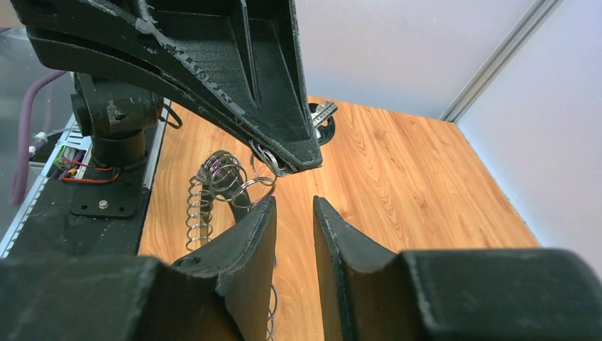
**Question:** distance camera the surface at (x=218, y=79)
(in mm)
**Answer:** 126

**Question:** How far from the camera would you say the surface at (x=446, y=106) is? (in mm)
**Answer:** 837

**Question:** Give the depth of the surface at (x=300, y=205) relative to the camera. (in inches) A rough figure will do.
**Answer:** 19

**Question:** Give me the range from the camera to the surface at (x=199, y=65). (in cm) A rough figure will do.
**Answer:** 12

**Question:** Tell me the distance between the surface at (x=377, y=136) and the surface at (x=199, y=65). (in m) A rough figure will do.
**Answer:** 0.59

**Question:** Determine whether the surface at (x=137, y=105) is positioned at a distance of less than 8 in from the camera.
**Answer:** No.

